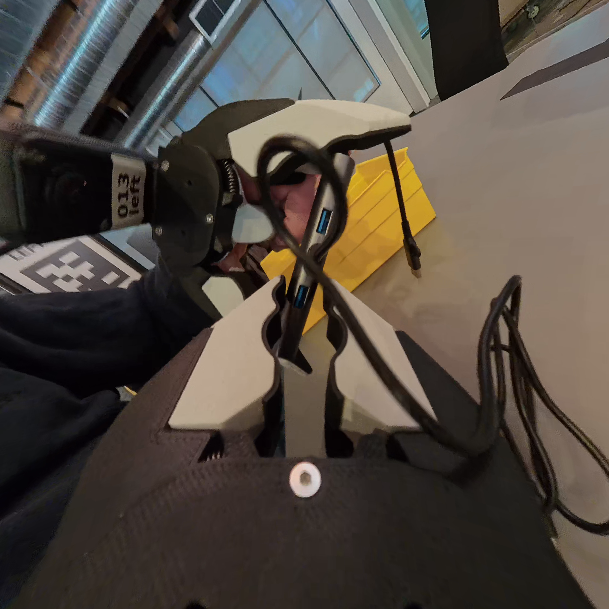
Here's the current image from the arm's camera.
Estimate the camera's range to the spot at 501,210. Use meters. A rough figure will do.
0.27 meters
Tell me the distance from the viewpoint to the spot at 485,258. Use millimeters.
246 millimeters
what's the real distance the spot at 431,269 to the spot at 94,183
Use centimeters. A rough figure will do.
30 centimeters
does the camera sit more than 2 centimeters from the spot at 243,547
Yes
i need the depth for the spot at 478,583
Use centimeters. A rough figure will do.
4 centimeters
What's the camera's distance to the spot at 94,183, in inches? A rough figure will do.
5 inches
